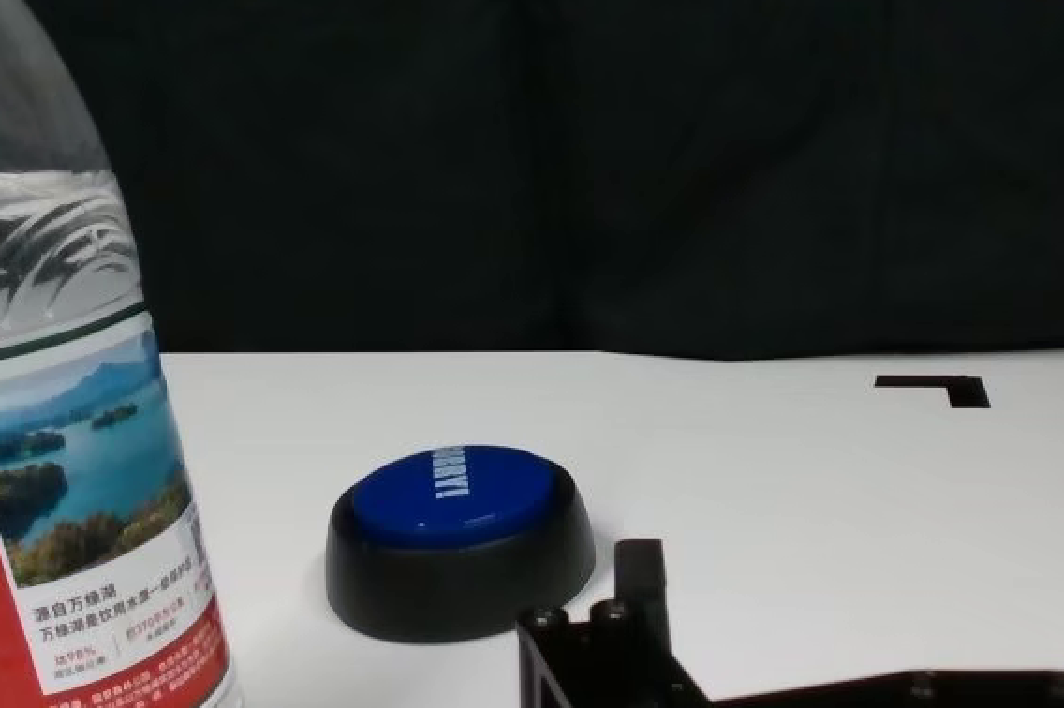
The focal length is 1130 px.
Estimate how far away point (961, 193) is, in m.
0.515
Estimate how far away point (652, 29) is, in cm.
52.3
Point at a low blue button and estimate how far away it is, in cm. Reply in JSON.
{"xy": [459, 534], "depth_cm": 33.2}
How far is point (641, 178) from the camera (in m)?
0.555
